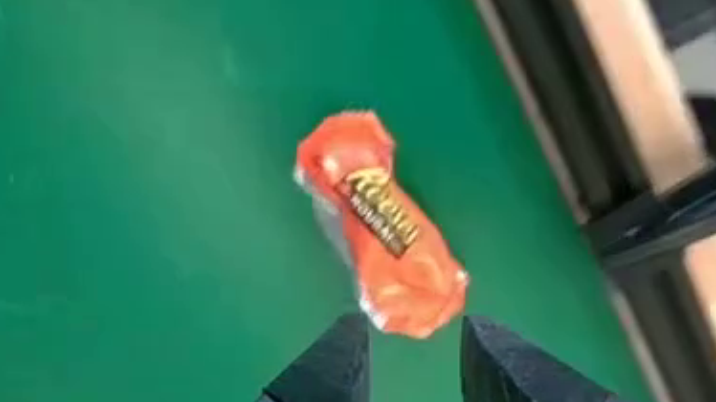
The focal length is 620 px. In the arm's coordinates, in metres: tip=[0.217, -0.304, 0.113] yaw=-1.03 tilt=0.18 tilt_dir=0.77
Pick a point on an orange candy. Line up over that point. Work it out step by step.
Orange candy: at (408, 272)
Spot straight below the gripper: (413, 252)
Gap right in the image: about -0.001 m
Gap up in the image: about -0.006 m
Image right, in the arm's axes = (cos(yaw), sin(yaw)) = (cos(-1.03), sin(-1.03)) = (0.515, -0.857)
Image up, in the arm's axes = (-sin(yaw), cos(yaw)) = (0.857, 0.515)
Move = gap right * image right + gap up * image up = -0.001 * (0.515, -0.857) + (-0.006) * (0.857, 0.515) = (-0.006, -0.002) m
Target = tip + move = (0.217, -0.304) + (-0.006, -0.002) = (0.211, -0.306) m
Length of the move = sqrt((-0.006)^2 + (-0.002)^2) = 0.006 m
Lined up before the move (within 0.02 m)? 0.006 < 0.02, so yes
